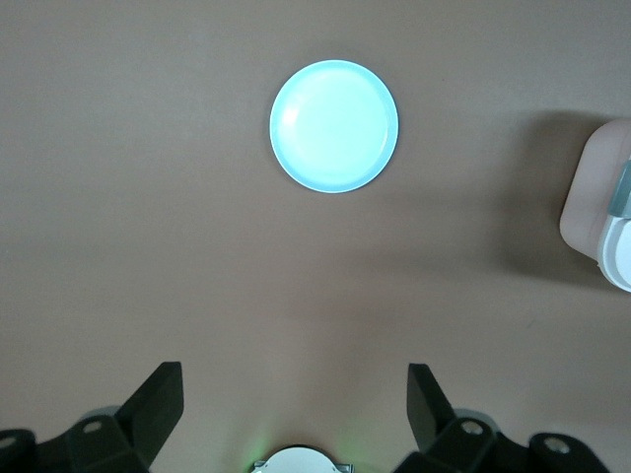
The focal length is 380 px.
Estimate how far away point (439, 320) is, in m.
0.64
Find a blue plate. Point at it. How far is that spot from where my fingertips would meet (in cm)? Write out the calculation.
Where the fingertips would meet: pixel (294, 385), depth ≈ 16.4 cm
Blue plate: pixel (333, 120), depth ≈ 55.7 cm
Ahead = object depth − fingertip depth = 55.7 − 16.4 = 39.3 cm
Right of the fingertips ≈ 3.2 cm
Down from the fingertips ≈ -23.7 cm
Distance = √(ahead² + right² + down²) = √(39.3² + 3.2² + (-23.7)²) = 46.0 cm
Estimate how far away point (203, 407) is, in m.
0.69
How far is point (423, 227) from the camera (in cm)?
60.2
